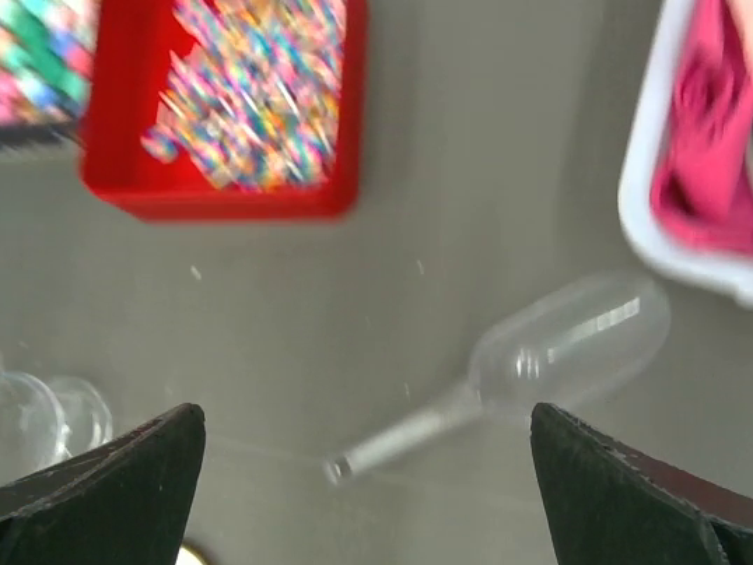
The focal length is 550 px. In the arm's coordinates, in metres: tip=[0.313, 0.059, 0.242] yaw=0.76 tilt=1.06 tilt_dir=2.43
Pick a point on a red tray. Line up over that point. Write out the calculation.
Red tray: at (139, 31)
Spot straight below the gripper: (432, 428)
Error right in the picture ≈ -0.218 m
Error up in the picture ≈ 0.303 m
Picture right, in the arm's axes = (cos(yaw), sin(yaw)) = (cos(0.76), sin(0.76)) = (0.725, 0.689)
Picture up, in the arm's axes = (-sin(yaw), cos(yaw)) = (-0.689, 0.725)
Move = error right × picture right + error up × picture up = -0.218 × (0.725, 0.689) + 0.303 × (-0.689, 0.725) = (-0.367, 0.069) m
New position = tip + move = (0.313, 0.059) + (-0.367, 0.069) = (-0.054, 0.128) m
Length of the move = √((-0.367)² + 0.069²) = 0.373 m
Lined up to begin with (within 0.02 m)? 0.373 ≥ 0.02, so no
